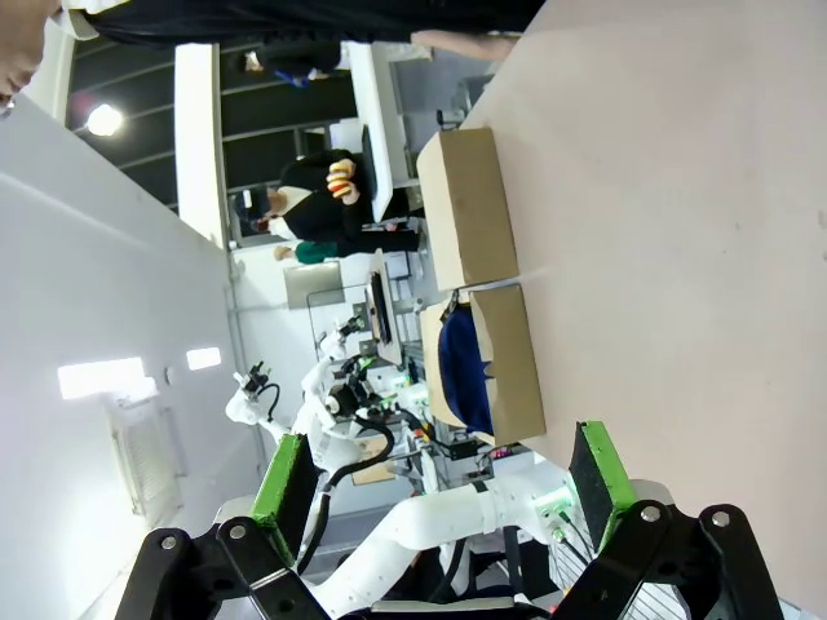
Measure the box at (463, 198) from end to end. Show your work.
Physical size ≈ 24.0 cm
Edge pixels: (451, 130), (479, 283)
Size in pixels = sqrt((479 - 451)^2 + (283 - 130)^2) = 156 px
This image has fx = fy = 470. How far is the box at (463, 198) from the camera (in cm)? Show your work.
Depth = focal length * physical size / size in pixels = 470 * 24.0 / 156 = 72.3 cm
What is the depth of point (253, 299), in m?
5.69
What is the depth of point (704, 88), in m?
0.28
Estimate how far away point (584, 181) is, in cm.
47.7
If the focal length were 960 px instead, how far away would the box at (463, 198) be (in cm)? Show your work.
Depth = focal length * physical size / size in pixels = 960 * 24.0 / 156 = 147.7 cm
